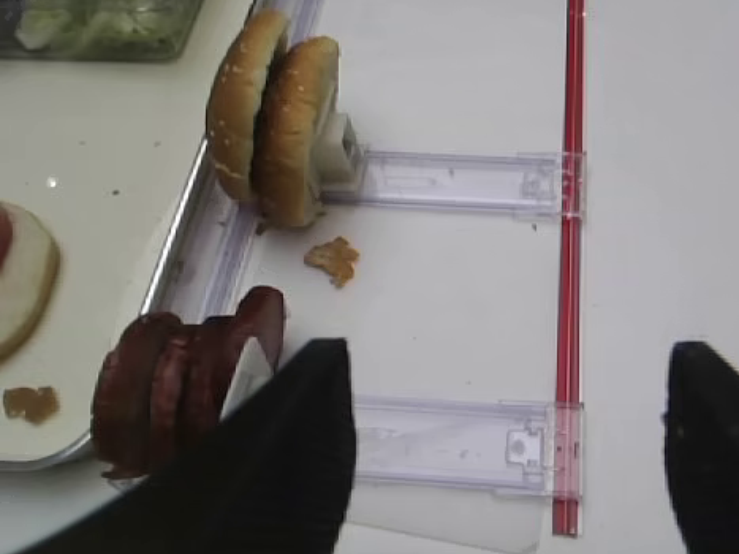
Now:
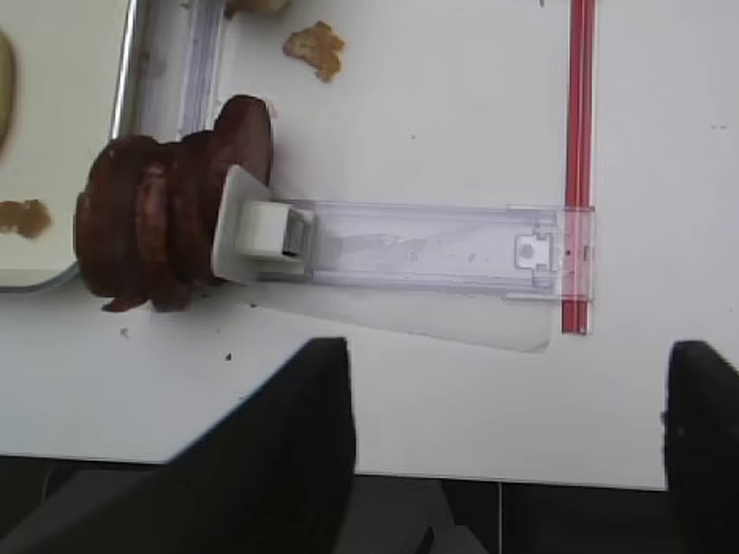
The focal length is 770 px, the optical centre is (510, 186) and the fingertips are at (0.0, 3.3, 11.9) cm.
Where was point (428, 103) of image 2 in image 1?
[429, 307]
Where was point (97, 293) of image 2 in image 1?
[101, 457]
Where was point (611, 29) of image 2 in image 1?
[596, 250]
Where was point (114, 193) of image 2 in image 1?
[139, 356]
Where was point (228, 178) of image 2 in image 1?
[244, 350]
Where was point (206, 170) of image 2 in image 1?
[224, 344]
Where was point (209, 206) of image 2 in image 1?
[222, 377]
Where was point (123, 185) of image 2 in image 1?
[148, 350]
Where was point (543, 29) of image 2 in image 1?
[535, 250]
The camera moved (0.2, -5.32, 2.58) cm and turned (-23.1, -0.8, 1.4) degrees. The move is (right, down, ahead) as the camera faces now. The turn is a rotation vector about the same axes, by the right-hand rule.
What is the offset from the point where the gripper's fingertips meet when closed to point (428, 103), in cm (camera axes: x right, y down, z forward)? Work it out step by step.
In image 1: (429, 307)
Lens distortion: small
Without the rotation = (429, 307) rotated by (23.1, 0.8, -1.4) degrees = (438, -6)
Disparity in y = -6 − 103 = -109 px
Pixels from centre = -6 − 186 = -192 px
Depth = (focal length × move down − pixels from centre × move ahead) / disparity = (770 × (-5.32) − (-192) × 2.58) / (-109) = (-4096.4 − (-495.36)) / (-109) = -3601.04 / (-109) = 33.0 cm
Right of the camera = (x − centre x) × depth / focal length = (428 − 510) × 33.0 / 770 = -3.5 cm
Down from the camera = (y − centre y) × depth / focal length = (103 − 186) × 33.0 / 770 = -3.6 cm
From the fingertips = (right, down, depth) − fingertips = (-3.5, -3.6, 33.0) − (0.0, 3.3, 11.9) = (-3.5, -6.9, 21.1) cm
Between the fingers? no
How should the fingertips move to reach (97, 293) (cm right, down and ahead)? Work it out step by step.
In image 1: (101, 457)
Lens distortion: small
Without the rotation = (101, 457) rotated by (23.1, 0.8, -1.4) degrees = (140, 144)
Disparity in y = 144 − 293 = -149 px
Pixels from centre = 144 − 186 = -42 px
Depth = (focal length × move down − pixels from centre × move ahead) / disparity = (770 × (-5.32) − (-42) × 2.58) / (-149) = (-4096.4 − (-108.36)) / (-149) = -3988.04 / (-149) = 26.8 cm
Right of the camera ≈ -14.2 cm
Down from the camera ≈ 3.7 cm
From the fingertips = (right, down, depth) − fingertips = (-14.2, 3.7, 26.8) − (0.0, 3.3, 11.9) = (-14.2, 0.4, 14.9) cm
Between the fingers? no
